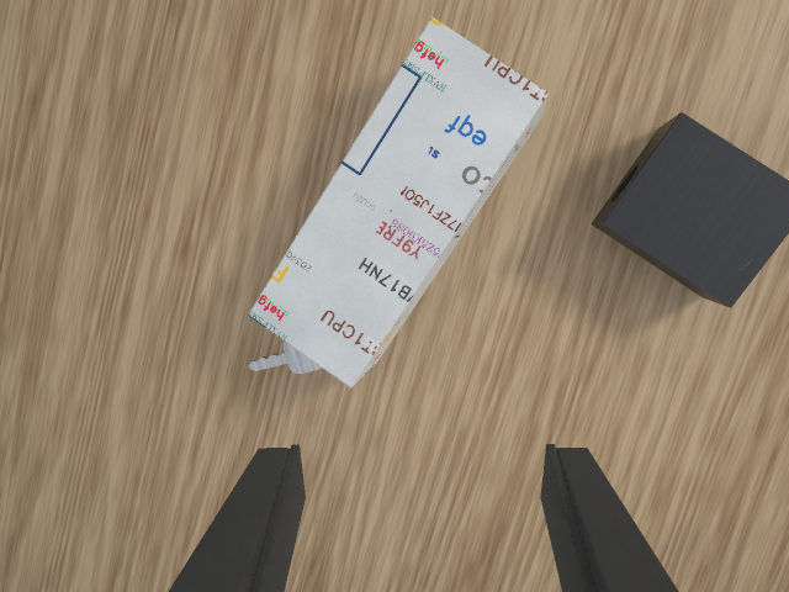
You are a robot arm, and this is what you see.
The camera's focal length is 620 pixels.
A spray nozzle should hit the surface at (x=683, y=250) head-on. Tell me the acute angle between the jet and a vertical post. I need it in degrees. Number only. 0
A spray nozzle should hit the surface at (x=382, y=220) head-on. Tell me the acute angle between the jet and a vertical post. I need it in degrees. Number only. 0
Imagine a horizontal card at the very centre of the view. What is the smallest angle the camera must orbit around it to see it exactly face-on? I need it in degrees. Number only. 13
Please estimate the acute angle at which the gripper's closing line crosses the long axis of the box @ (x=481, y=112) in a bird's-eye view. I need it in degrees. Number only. 56
